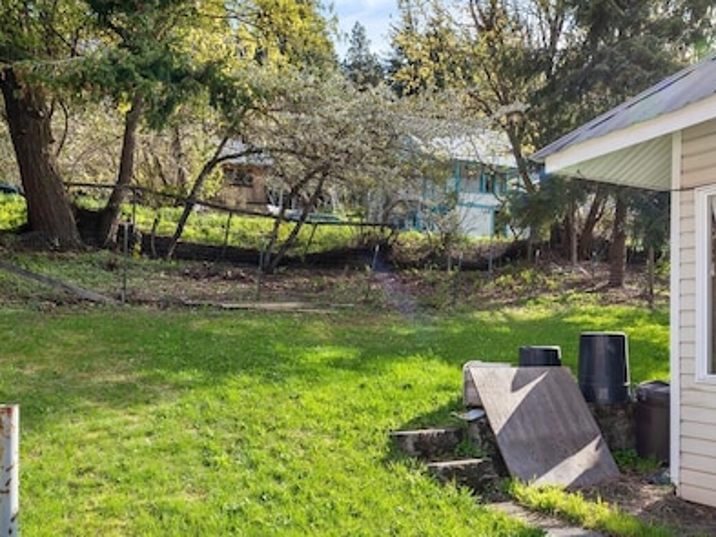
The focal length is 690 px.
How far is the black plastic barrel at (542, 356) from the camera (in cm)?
585.5
